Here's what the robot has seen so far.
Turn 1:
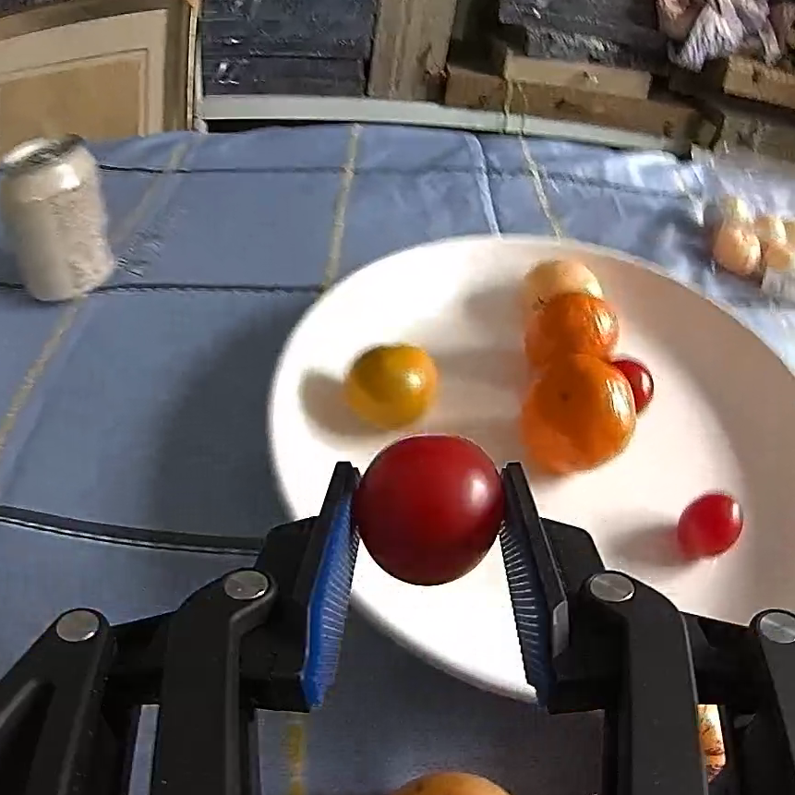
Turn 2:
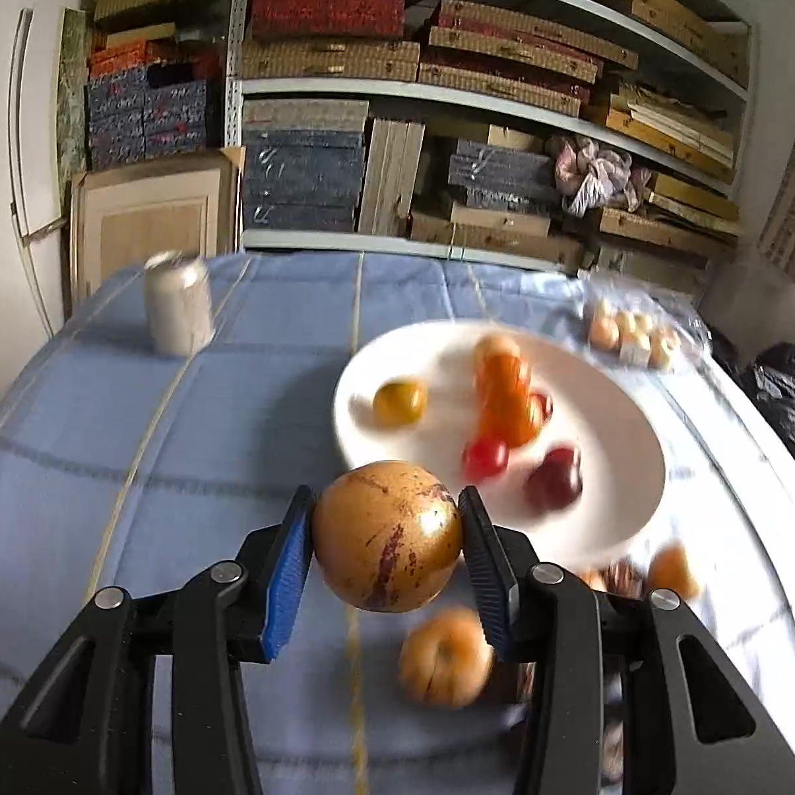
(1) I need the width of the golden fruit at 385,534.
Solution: That'd be about 4.0 centimetres.
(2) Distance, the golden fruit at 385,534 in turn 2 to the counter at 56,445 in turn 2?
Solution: 30.0 centimetres or so.
